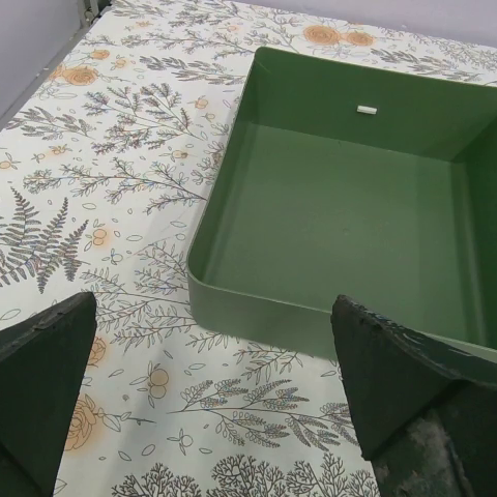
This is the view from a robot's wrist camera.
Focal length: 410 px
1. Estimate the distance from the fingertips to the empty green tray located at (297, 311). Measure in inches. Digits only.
2.3
